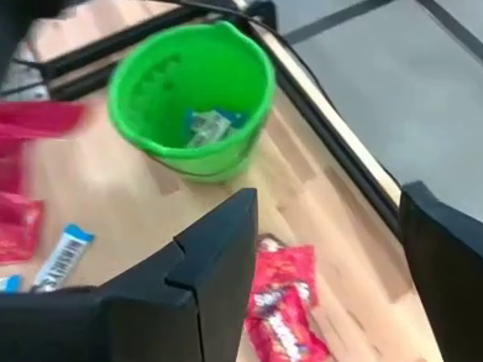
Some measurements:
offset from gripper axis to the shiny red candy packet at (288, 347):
Left by 24 mm, then down by 269 mm.
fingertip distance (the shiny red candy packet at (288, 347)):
337 mm.
